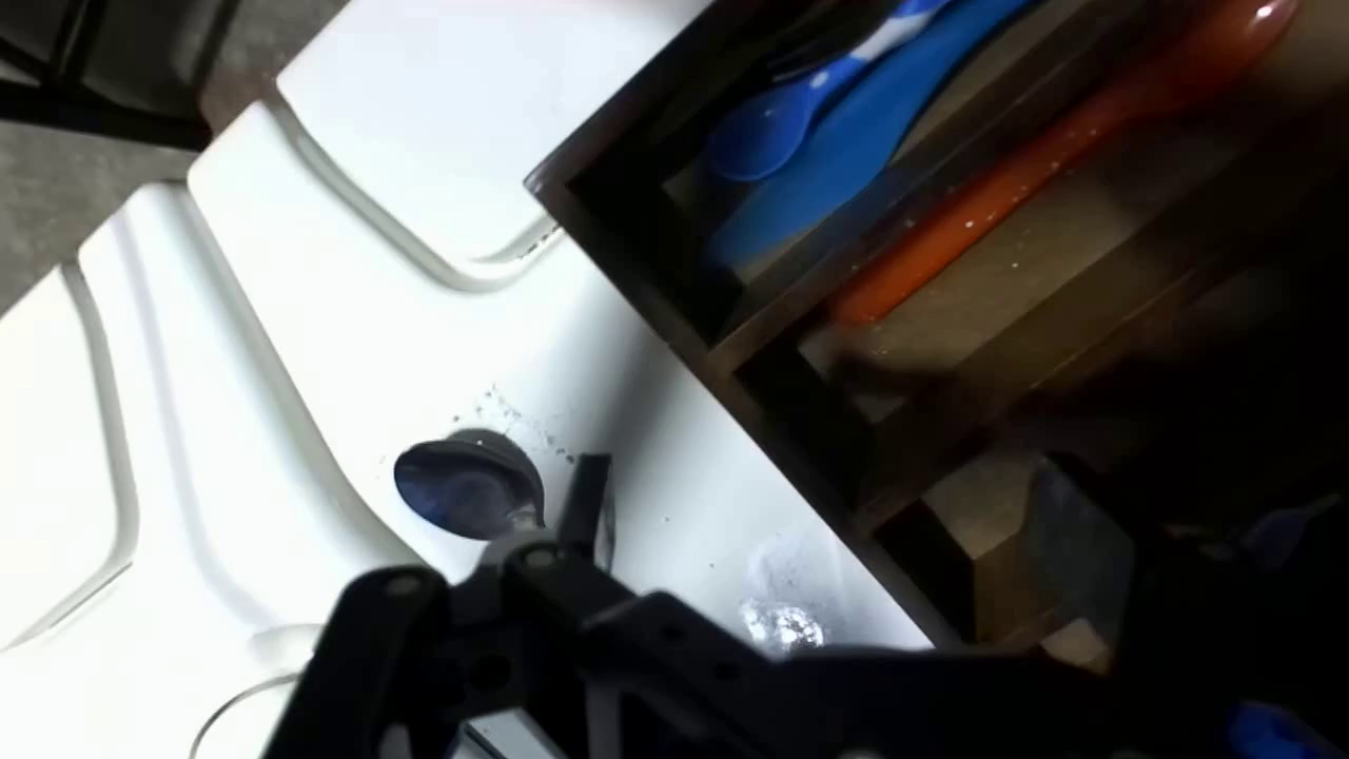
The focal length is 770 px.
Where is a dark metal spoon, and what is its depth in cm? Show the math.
Location: (468, 485)
Edge pixels: (405, 503), (537, 469)
Size in pixels = √((537 − 405)² + (503 − 469)²) = 136 px
Actual size ≈ 4.6 cm
Depth = focal length × actual size / size in pixels = 770 × 4.6 / 136 = 26.0 cm
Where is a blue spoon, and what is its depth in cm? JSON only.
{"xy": [764, 138], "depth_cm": 23.2}
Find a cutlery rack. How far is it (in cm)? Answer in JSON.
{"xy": [707, 363], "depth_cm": 22.2}
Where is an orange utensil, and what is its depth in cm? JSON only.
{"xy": [970, 228], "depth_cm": 24.7}
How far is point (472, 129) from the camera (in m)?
0.28
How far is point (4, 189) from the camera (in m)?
1.13
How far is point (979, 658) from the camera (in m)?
0.10
